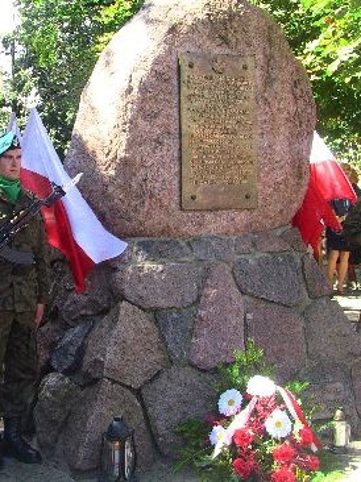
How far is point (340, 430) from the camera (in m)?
4.92
